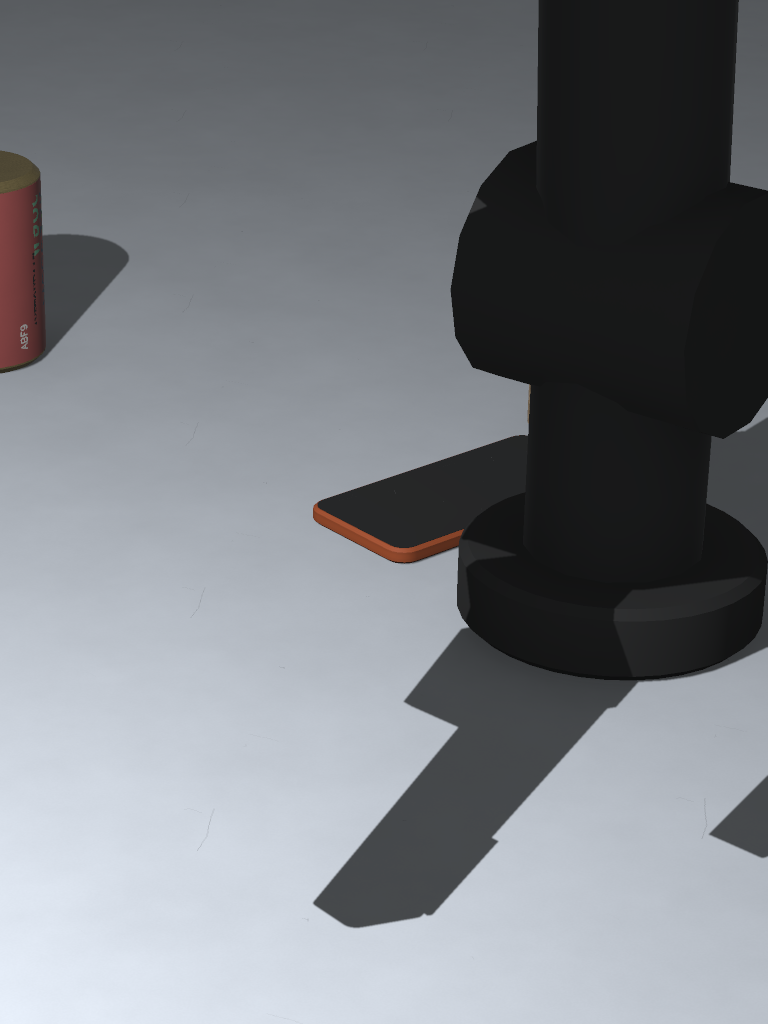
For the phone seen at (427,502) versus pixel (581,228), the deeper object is the phone seen at (427,502).
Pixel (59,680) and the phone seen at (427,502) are 24 centimetres apart.
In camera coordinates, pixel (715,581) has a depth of 116 centimetres.
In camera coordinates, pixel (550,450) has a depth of 115 centimetres.
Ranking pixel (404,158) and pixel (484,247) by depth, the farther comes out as pixel (404,158).
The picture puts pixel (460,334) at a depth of 115 centimetres.
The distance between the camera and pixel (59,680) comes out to 114 centimetres.
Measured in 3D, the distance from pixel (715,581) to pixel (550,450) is 9 centimetres.
